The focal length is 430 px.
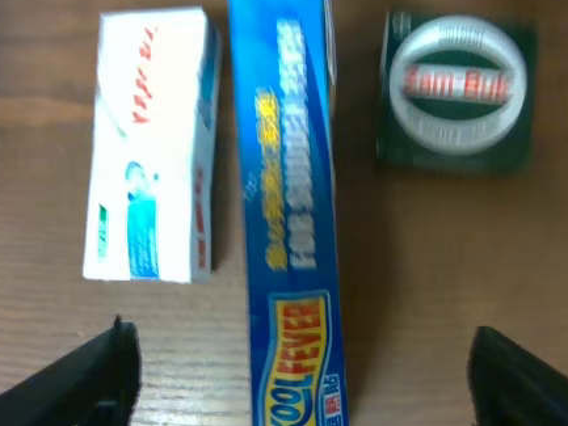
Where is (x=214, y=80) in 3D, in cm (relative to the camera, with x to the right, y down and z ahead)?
(-3.3, -6.3, 20.3)

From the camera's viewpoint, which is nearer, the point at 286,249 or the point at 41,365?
the point at 286,249

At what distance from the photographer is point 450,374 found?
0.187 m

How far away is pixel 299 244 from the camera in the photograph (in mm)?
97

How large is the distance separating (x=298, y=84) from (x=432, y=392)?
0.154m

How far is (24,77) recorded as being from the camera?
23.1 centimetres

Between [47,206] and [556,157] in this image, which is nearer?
[556,157]

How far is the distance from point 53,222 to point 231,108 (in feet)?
0.353

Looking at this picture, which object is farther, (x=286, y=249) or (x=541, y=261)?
(x=541, y=261)

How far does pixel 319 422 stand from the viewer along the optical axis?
9.4cm

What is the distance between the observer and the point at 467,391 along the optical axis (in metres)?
0.186

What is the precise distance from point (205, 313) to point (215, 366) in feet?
0.081

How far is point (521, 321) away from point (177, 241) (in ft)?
0.508

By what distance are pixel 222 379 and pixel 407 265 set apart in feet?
0.332

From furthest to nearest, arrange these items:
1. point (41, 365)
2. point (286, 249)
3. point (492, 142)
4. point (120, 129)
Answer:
point (41, 365)
point (120, 129)
point (492, 142)
point (286, 249)

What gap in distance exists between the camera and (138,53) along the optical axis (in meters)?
0.192

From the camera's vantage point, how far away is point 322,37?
0.342 feet

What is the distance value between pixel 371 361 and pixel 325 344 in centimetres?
10.7

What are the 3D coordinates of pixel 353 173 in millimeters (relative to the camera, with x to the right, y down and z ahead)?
(33, -19, 201)

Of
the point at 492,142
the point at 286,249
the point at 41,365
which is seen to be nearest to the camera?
the point at 286,249

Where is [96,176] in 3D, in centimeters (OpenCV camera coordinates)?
(-8.2, -1.6, 19.1)

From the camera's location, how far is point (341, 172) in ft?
0.663

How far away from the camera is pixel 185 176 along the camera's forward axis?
0.600 ft
